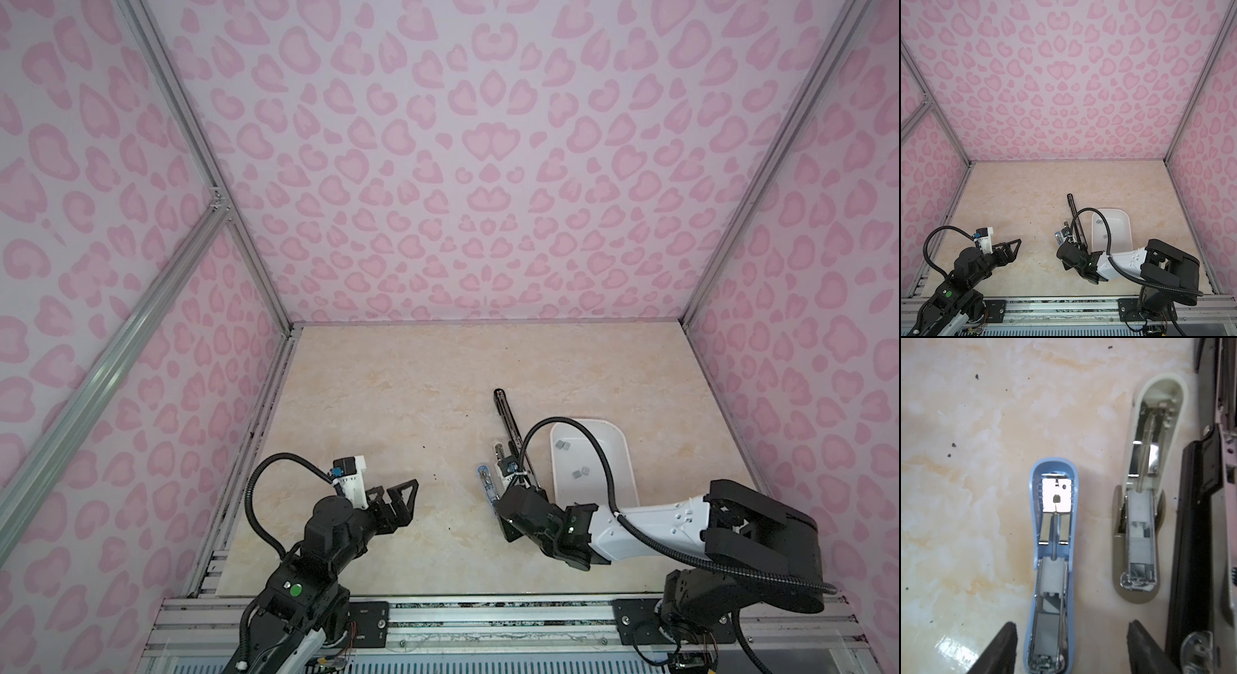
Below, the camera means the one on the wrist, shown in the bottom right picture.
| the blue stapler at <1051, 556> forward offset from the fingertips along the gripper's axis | 0.034 m |
